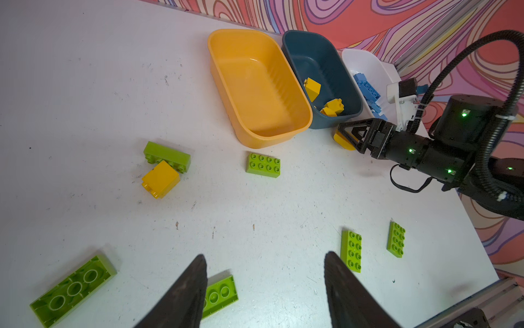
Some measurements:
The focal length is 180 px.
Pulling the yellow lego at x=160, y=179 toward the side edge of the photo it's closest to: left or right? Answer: Left.
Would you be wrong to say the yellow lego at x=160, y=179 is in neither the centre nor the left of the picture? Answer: Yes.
